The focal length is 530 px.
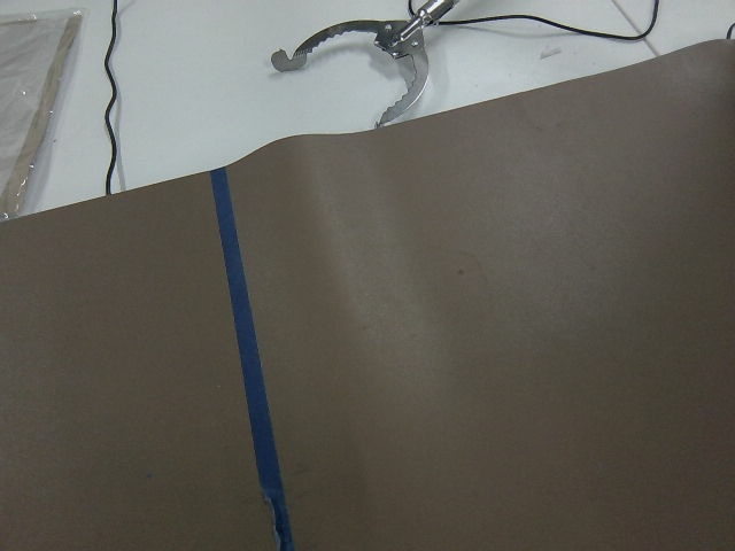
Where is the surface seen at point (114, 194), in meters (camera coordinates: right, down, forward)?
(-0.159, -0.053, 0.335)

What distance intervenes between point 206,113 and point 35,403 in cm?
32.4

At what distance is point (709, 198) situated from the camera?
0.31 metres

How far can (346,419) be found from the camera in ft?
0.85

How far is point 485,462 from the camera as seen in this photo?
246mm

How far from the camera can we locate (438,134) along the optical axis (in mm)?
341

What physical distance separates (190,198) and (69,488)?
0.17 metres

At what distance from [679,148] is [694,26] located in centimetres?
29.3

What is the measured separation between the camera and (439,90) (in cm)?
50.6

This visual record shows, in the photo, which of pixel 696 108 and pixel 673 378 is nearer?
pixel 673 378

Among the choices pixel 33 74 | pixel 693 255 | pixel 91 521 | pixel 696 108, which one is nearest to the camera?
pixel 91 521

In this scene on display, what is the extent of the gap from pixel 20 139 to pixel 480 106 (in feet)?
1.40

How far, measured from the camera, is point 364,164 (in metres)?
0.33

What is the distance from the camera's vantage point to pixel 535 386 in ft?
0.86

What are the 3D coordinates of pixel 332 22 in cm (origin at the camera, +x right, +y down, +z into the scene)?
(-3.7, -27.0, 56.2)

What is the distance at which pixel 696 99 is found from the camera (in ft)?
1.12

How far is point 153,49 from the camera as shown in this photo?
1.834 ft

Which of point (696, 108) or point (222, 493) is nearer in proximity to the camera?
point (222, 493)

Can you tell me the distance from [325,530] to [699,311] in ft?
0.70

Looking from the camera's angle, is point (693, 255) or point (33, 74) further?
point (33, 74)

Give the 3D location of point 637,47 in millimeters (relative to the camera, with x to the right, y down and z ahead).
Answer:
(262, -224, 516)

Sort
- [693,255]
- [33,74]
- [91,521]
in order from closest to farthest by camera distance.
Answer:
[91,521] → [693,255] → [33,74]

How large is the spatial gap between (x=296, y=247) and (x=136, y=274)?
0.09 m
